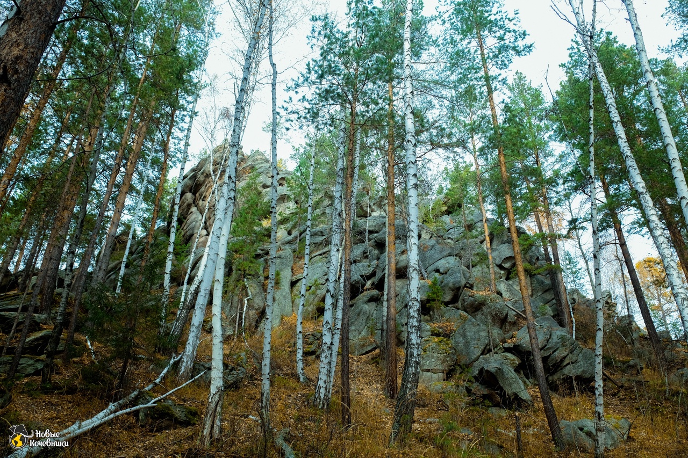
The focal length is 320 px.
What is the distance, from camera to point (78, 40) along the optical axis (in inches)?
274

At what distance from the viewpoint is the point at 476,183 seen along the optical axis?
16562 millimetres

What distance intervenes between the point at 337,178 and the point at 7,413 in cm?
785

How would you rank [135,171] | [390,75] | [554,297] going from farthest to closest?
[554,297]
[135,171]
[390,75]

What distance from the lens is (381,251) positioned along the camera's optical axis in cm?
2278

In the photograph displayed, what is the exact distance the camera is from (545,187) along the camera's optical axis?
14.8 m

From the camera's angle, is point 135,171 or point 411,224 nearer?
point 411,224

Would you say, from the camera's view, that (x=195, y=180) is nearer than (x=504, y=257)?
No

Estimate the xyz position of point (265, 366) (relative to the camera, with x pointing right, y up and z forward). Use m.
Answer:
(-1.61, -2.84, 6.70)

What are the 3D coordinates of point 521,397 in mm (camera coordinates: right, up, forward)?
(5327, -5060, 9758)

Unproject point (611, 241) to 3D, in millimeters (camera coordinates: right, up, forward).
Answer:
(10806, -521, 13109)

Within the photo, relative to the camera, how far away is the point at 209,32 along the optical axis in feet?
47.7

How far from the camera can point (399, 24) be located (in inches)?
434

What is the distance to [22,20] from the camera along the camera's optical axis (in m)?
3.19

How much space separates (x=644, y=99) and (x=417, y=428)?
1524 cm

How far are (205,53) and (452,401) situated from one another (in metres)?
17.0

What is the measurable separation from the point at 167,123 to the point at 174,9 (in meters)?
4.23

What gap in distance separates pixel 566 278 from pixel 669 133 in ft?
56.8

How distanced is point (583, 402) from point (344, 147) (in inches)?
431

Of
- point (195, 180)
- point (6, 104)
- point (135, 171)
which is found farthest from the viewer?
point (195, 180)

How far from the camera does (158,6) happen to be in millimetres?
11734

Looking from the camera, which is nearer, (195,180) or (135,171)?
(135,171)

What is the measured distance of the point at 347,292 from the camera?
29.8 feet
